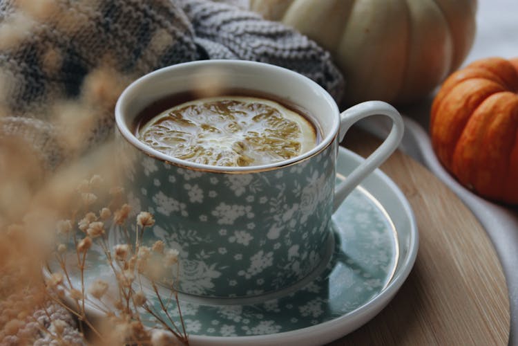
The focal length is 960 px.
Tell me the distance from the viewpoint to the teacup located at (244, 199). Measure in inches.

13.2 inches

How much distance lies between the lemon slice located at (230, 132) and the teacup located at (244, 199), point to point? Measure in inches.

1.7 inches

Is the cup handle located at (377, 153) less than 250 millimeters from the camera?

No

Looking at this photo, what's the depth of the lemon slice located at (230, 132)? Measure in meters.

0.369 meters

